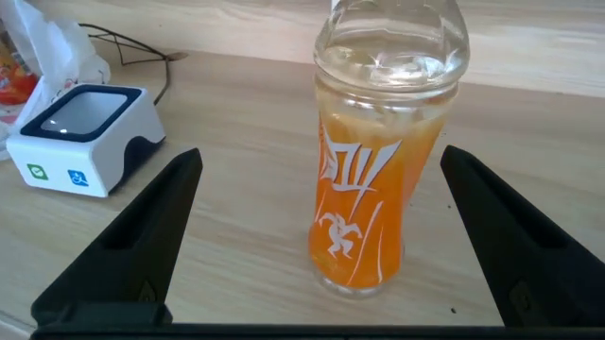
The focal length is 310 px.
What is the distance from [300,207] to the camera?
0.998 ft

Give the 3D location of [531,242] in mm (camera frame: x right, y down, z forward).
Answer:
(59, 19, 79)

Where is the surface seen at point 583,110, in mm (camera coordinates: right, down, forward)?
(382, -80, 419)

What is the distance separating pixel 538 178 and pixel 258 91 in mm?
381

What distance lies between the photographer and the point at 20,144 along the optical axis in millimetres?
289

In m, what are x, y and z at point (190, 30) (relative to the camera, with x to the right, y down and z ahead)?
(-0.222, -0.277, 0.614)

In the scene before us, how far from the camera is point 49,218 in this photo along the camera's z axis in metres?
0.30

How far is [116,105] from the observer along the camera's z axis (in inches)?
12.99

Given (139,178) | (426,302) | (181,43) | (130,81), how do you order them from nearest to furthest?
(426,302) → (139,178) → (130,81) → (181,43)

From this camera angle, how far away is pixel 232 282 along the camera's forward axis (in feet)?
0.81

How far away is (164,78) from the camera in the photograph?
0.54 meters

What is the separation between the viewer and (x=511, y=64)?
0.46 meters

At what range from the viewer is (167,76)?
0.54m

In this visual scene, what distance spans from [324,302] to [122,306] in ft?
0.64

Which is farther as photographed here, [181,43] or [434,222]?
[181,43]

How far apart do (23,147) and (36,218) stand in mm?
70

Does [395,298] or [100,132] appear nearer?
[395,298]

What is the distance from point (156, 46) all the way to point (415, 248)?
0.66 metres

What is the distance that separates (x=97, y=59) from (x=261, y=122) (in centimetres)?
29.5

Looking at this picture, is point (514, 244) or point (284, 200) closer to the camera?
point (514, 244)

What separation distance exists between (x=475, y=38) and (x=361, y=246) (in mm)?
415

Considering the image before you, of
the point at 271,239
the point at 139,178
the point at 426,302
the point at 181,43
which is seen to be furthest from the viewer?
the point at 181,43

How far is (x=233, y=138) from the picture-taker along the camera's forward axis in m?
0.39
